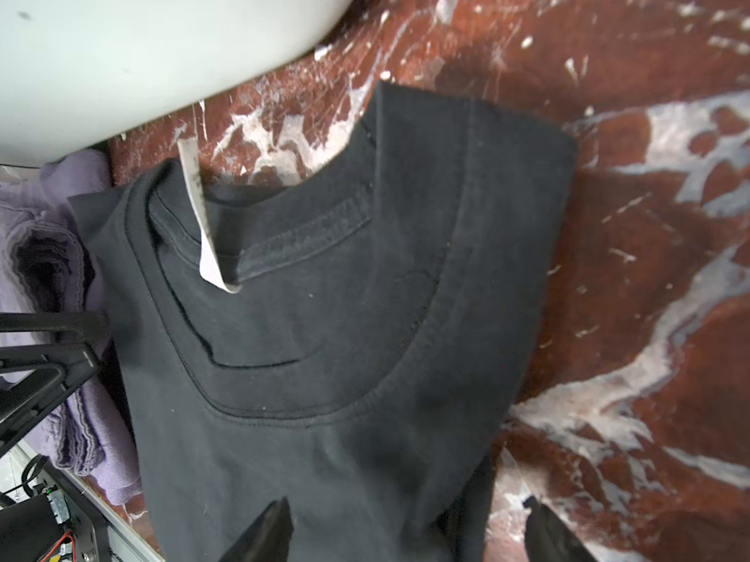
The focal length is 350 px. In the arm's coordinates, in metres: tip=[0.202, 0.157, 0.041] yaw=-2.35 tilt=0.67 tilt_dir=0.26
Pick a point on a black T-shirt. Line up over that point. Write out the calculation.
Black T-shirt: pixel (326, 388)
Spot straight below the gripper: (423, 492)
Error right in the picture: about -0.035 m
Error up in the picture: about 0.024 m
Picture right, in the arm's axes = (cos(yaw), sin(yaw)) = (cos(-2.35), sin(-2.35)) = (-0.703, -0.711)
Picture up, in the arm's axes = (-sin(yaw), cos(yaw)) = (0.711, -0.703)
Move = error right * picture right + error up * picture up = -0.035 * (-0.703, -0.711) + 0.024 * (0.711, -0.703) = (0.042, 0.008) m
Goal = tip + move = (0.202, 0.157) + (0.042, 0.008) = (0.244, 0.165) m
Distance to move = sqrt(0.042^2 + 0.008^2) = 0.043 m
Lined up before the move (within 0.02 m)? 0.043 >= 0.02, so no
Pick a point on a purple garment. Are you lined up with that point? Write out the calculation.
Purple garment: pixel (40, 271)
Spot straight below the gripper: (423, 492)
Error right in the picture: about -0.275 m
Error up in the picture: about 0.058 m
Picture right, in the arm's axes = (cos(yaw), sin(yaw)) = (cos(-2.35), sin(-2.35)) = (-0.703, -0.711)
Picture up, in the arm's axes = (-sin(yaw), cos(yaw)) = (0.711, -0.703)
Move = error right * picture right + error up * picture up = -0.275 * (-0.703, -0.711) + 0.058 * (0.711, -0.703) = (0.235, 0.155) m
Goal = tip + move = (0.202, 0.157) + (0.235, 0.155) = (0.437, 0.312) m
Distance to move = sqrt(0.235^2 + 0.155^2) = 0.282 m
Lined up (within 0.02 m)? 0.282 >= 0.02, so no
